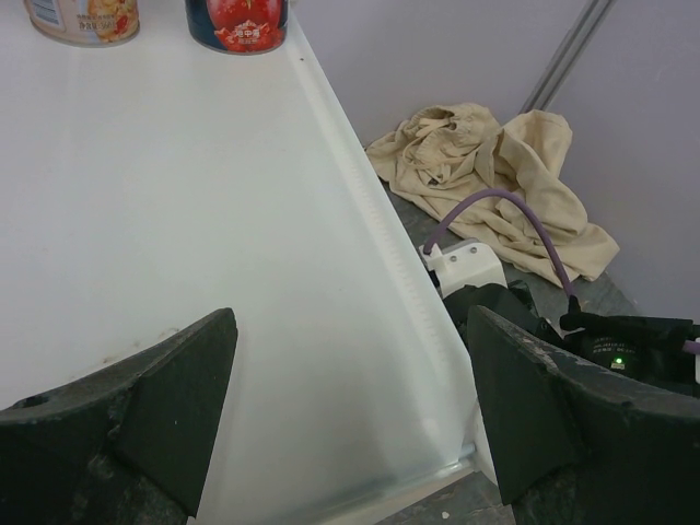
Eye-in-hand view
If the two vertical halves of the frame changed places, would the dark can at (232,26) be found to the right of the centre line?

yes

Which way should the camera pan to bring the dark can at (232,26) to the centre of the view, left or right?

left

